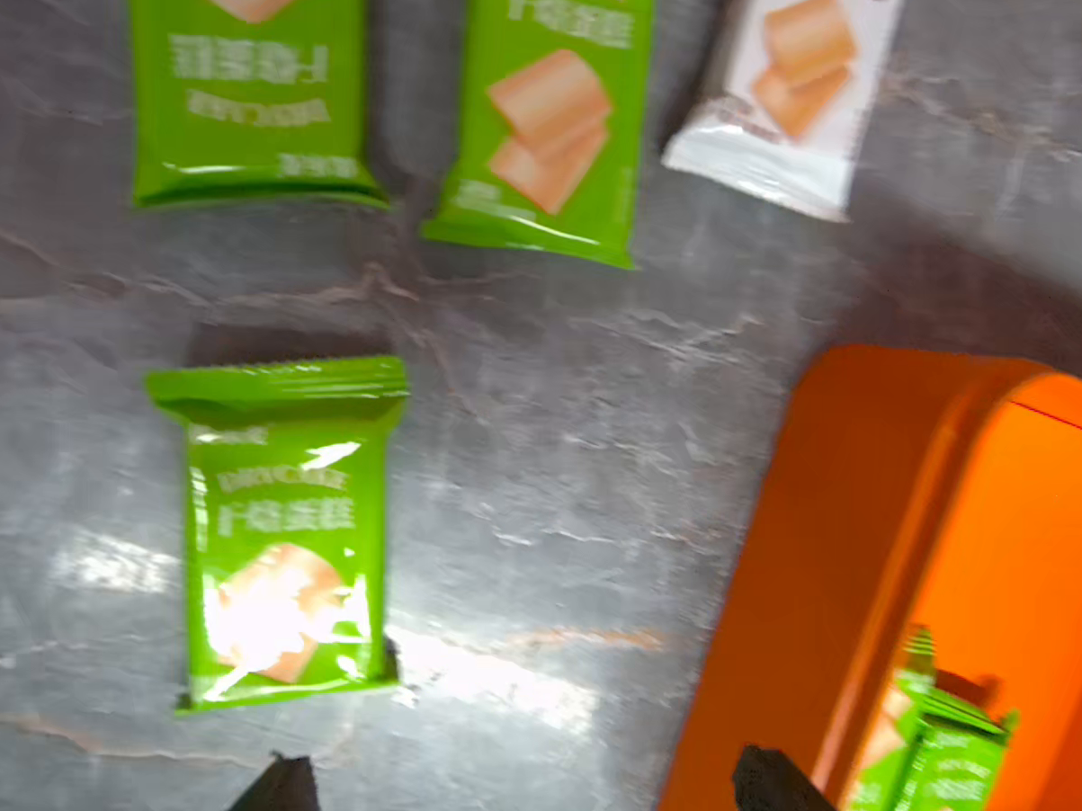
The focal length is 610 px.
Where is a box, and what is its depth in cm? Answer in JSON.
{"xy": [838, 513], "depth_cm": 16.3}
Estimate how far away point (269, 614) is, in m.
0.146
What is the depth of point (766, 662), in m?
0.176
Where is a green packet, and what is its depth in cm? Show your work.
Position in the image: (283, 540)
Edge pixels: (275, 363), (311, 694)
Size in the image = sqrt((311 - 275)^2 + (694 - 363)^2) = 333 px
Actual size ≈ 7.8 cm
Distance from the camera = focal length * actual size / size in the image = 610 * 7.8 / 333 = 14.3 cm
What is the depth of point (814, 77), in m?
0.156
